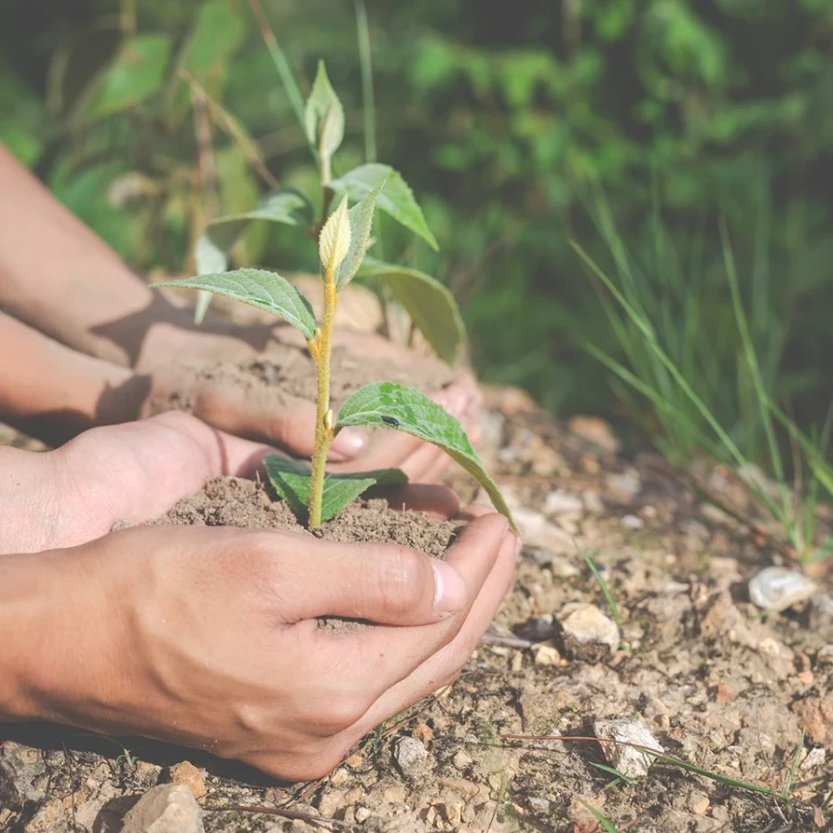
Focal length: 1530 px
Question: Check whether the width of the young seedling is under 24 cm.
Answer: yes

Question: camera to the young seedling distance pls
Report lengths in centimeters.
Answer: Around 54.0 cm.

